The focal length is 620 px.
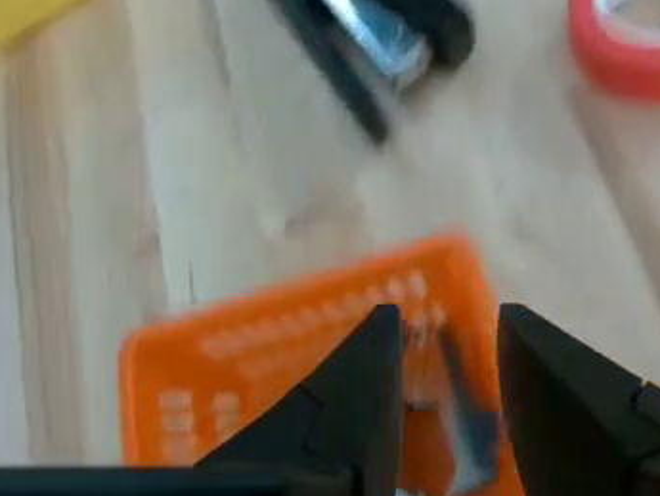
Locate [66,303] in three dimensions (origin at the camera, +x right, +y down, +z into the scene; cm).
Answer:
(-11.6, 2.5, 29.3)

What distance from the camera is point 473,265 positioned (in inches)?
6.70

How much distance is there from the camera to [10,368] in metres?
0.30

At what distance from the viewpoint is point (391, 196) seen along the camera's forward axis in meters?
0.24

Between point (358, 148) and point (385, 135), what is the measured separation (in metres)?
0.01

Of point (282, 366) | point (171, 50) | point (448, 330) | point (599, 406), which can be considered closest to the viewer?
point (599, 406)

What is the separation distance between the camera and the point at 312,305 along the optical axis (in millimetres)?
190

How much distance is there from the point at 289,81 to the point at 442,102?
7.3 cm

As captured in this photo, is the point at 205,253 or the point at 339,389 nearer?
the point at 339,389

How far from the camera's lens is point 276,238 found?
0.26 meters

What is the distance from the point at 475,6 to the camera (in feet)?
0.84

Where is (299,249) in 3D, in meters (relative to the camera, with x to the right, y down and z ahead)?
(-0.011, 0.001, 0.254)

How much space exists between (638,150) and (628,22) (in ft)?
0.18

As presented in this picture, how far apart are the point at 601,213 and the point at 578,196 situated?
0.034ft

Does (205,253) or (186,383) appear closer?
(186,383)

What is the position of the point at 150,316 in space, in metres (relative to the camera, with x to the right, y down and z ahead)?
(-0.074, 0.029, 0.273)

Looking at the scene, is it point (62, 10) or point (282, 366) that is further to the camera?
point (62, 10)

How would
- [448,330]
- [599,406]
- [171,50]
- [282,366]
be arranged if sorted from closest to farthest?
[599,406] → [448,330] → [282,366] → [171,50]

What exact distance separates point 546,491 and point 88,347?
0.24 meters

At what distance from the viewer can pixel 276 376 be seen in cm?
23.4

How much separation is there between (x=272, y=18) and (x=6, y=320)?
7.32 inches

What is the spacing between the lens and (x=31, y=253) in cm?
30.9

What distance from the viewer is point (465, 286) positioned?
0.573 feet
